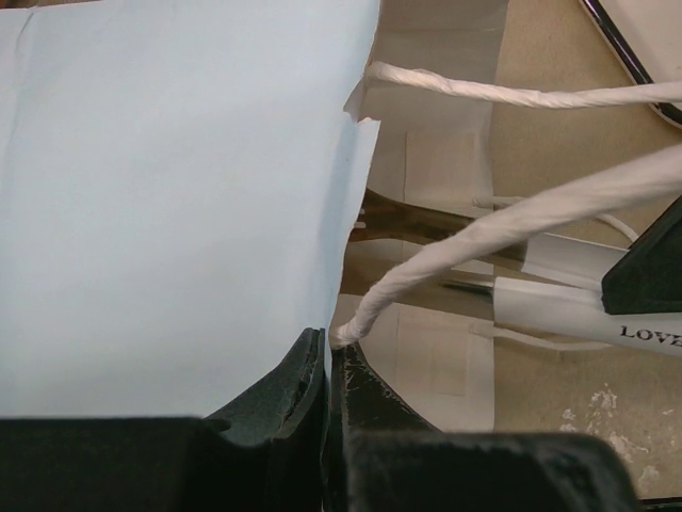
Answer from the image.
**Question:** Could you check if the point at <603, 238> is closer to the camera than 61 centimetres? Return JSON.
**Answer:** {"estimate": true}

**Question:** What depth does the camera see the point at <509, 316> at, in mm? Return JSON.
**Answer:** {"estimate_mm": 158}

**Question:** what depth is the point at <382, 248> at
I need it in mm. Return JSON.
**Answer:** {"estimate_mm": 272}

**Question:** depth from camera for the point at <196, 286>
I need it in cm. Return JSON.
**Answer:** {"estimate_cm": 19.6}

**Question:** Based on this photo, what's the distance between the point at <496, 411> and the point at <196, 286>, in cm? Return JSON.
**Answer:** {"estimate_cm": 17.5}

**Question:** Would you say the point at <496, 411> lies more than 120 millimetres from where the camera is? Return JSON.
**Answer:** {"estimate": true}

